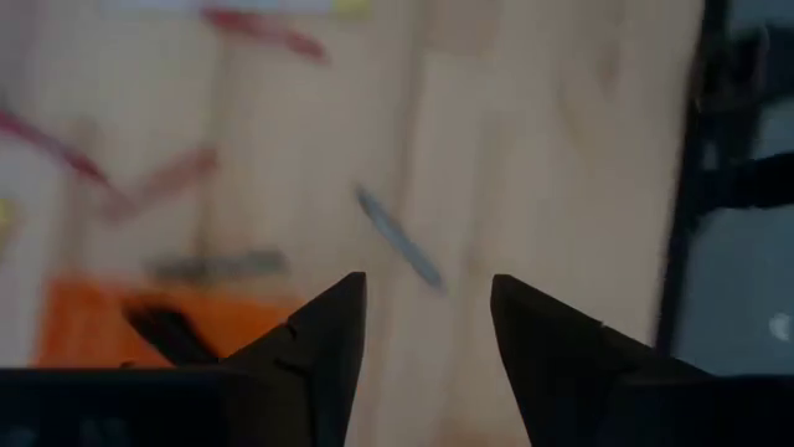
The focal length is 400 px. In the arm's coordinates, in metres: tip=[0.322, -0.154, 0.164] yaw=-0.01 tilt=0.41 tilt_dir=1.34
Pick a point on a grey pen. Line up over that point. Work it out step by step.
Grey pen: at (400, 236)
Where the gripper would land: (392, 267)
Offset right in the image ≈ 0.005 m
Offset up in the image ≈ 0.021 m
Image right, in the arm's axes = (cos(yaw), sin(yaw)) = (cos(-0.01), sin(-0.01)) = (1.000, -0.010)
Image up, in the arm's axes = (-sin(yaw), cos(yaw)) = (0.010, 1.000)
Move = offset right × image right + offset up × image up = 0.005 × (1.000, -0.010) + 0.021 × (0.010, 1.000) = (0.005, 0.021) m
Target = tip + move = (0.322, -0.154) + (0.005, 0.021) = (0.327, -0.133) m
Distance to move = √(0.005² + 0.021²) = 0.022 m
Lined up to begin with (within 0.02 m)? 0.022 ≥ 0.02, so no
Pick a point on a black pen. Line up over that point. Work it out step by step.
Black pen: at (168, 333)
Where the gripper would land: (392, 267)
Offset right in the image ≈ -0.151 m
Offset up in the image ≈ -0.043 m
Image right, in the arm's axes = (cos(yaw), sin(yaw)) = (cos(-0.01), sin(-0.01)) = (1.000, -0.010)
Image up, in the arm's axes = (-sin(yaw), cos(yaw)) = (0.010, 1.000)
Move = offset right × image right + offset up × image up = -0.151 × (1.000, -0.010) + (-0.043) × (0.010, 1.000) = (-0.151, -0.041) m
Target = tip + move = (0.322, -0.154) + (-0.151, -0.041) = (0.171, -0.195) m
Distance to move = √((-0.151)² + (-0.041)²) = 0.156 m
Lined up to begin with (within 0.02 m)? 0.156 ≥ 0.02, so no
